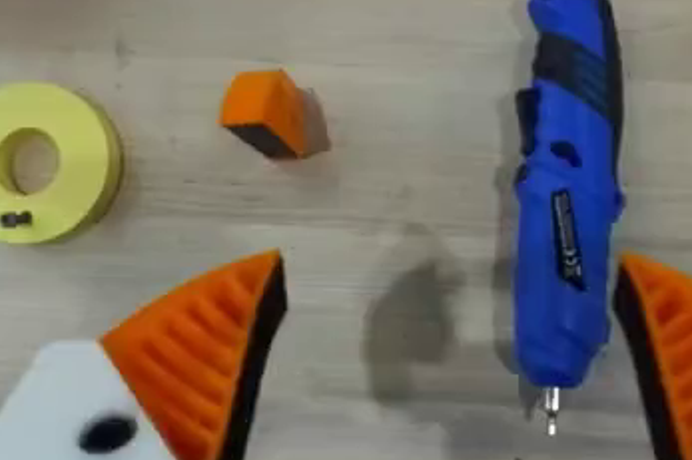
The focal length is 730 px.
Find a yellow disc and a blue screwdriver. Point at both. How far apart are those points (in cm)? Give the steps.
Yellow disc: at (20, 110), depth ≈ 39.2 cm
Blue screwdriver: at (571, 100), depth ≈ 36.1 cm
Gap across the image ≈ 29.0 cm
Depth gap = 39.2 − 36.1 = 3.1 cm
Distance = √(gap across the image² + depth gap²) = √(29.0² + 3.1²) = 29.2 cm
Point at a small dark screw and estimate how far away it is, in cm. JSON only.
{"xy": [16, 218], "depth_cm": 38.1}
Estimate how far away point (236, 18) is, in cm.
40.9
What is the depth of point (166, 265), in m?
0.397
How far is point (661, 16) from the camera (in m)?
0.402
